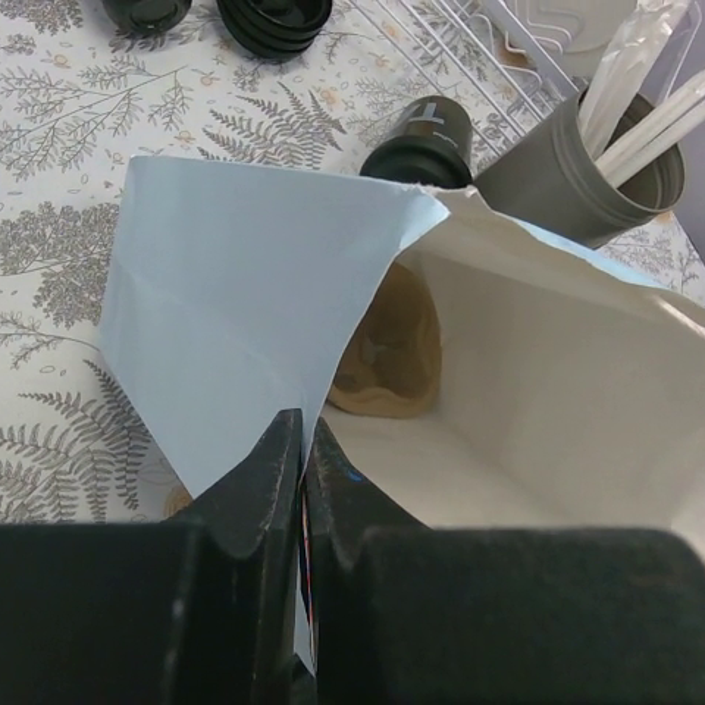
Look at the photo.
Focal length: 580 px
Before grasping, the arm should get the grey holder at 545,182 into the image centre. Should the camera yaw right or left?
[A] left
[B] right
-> [B] right
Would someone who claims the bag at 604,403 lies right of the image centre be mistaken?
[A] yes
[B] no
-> [B] no
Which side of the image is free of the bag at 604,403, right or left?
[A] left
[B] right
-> [A] left
